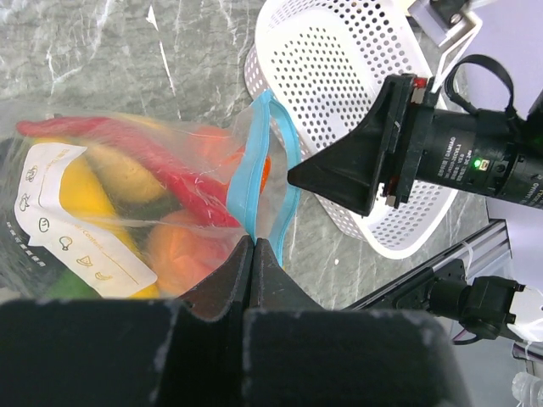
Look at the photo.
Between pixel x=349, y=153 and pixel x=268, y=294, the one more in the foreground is pixel x=268, y=294.
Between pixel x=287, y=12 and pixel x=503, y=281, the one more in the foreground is pixel x=287, y=12.
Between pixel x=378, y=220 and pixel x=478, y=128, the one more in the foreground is pixel x=478, y=128.
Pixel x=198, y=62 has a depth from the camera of 0.38m.
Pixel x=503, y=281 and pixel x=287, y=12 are 0.47m apart.
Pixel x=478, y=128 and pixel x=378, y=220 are 0.30m apart.
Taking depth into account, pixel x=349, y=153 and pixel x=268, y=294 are 0.19m apart.
